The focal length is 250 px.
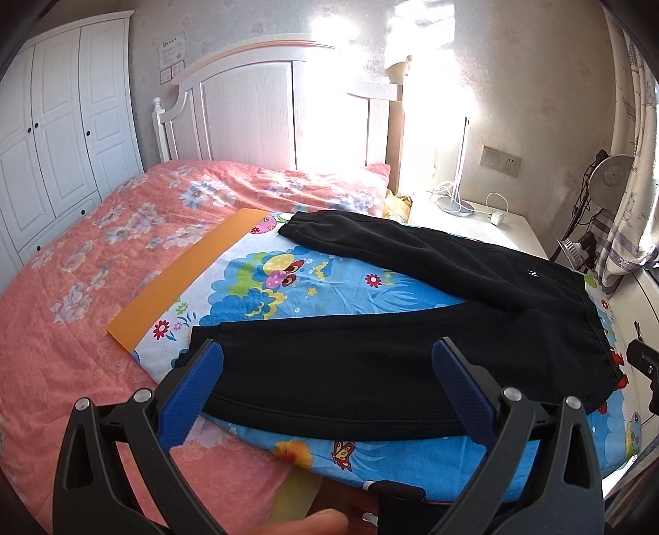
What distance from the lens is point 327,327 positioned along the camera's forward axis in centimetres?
41.0

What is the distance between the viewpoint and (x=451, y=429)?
0.848 ft

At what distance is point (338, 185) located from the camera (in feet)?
2.729

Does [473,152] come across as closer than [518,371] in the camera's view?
No

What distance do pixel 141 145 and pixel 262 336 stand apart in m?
2.032

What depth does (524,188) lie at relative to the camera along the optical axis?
0.775m

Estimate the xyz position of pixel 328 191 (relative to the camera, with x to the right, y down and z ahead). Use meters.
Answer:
(0.001, -0.262, 0.813)

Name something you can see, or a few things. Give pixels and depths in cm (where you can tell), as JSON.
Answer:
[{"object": "blue cartoon-print sheet", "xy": [313, 287], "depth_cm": 50.2}, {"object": "orange sheet", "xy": [185, 271], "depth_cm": 54.4}, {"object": "pink floral quilt", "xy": [82, 279]}]

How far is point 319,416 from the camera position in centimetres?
29.3

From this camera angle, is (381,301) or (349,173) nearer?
(381,301)

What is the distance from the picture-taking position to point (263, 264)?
566 millimetres

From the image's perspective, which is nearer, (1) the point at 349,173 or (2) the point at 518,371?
(2) the point at 518,371

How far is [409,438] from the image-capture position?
0.260 meters

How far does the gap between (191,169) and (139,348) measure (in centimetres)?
95.8

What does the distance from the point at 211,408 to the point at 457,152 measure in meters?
1.083

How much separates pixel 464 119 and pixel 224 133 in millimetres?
1109

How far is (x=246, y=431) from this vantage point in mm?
279

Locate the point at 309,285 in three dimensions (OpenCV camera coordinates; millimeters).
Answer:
(-37, 29, 508)
